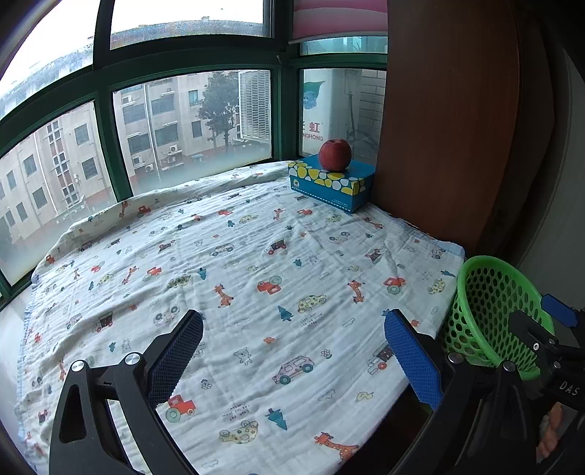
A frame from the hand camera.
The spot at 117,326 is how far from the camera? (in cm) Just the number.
28.4
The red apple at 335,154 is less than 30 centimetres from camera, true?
no
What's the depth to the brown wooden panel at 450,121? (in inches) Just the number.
12.3
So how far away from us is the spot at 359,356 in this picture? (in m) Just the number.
0.259
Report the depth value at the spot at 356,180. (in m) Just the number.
0.497
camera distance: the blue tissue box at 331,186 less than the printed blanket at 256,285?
no
